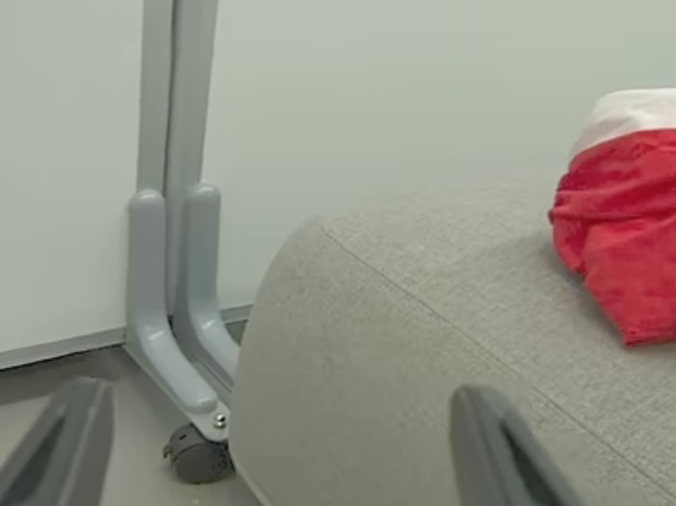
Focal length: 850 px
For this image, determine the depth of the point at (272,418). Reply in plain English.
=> The depth of the point at (272,418) is 61.0 cm.
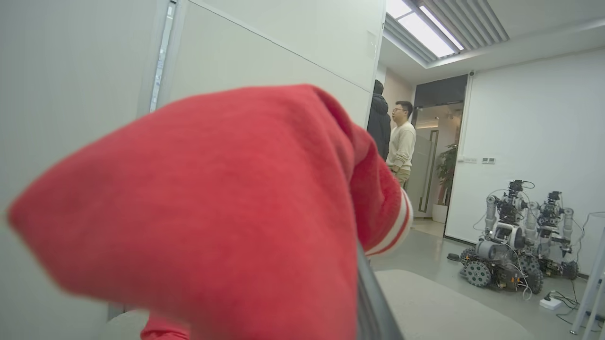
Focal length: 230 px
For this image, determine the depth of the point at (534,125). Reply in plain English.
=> The depth of the point at (534,125) is 271.5 cm.
